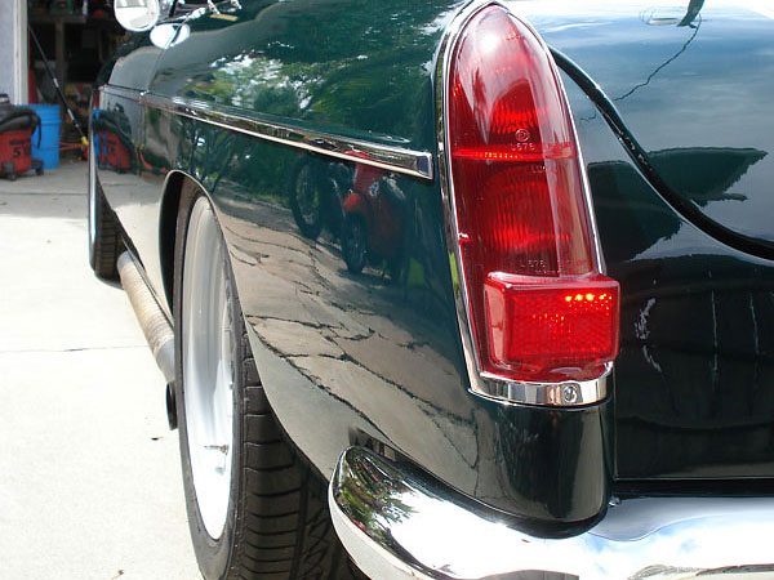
Along its longest axis, the wheel rim at pixel 208,365 measures 0.3 metres.
The photo places the wheel rim at pixel 208,365 at a depth of 1.5 metres.
